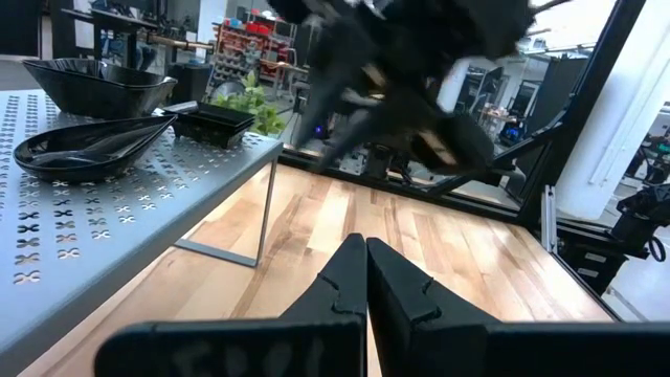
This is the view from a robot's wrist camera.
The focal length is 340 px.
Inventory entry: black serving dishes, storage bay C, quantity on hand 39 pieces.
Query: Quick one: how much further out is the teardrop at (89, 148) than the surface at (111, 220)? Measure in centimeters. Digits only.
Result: 3.7
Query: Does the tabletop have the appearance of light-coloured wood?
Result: Yes, the tabletop has a light wooden appearance.
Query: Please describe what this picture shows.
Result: The picture shows a robot's view of a workspace in which black dishes rest on a raised perforated grey surface beside a wooden tabletop, with a blurred dark mechanical object overhead and a cluttered workshop behind.
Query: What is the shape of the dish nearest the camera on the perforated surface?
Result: The dish is shaped like a spoon or teardrop, with a rounded bowl that narrows towards a handle.
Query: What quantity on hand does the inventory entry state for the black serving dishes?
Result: 39 pieces
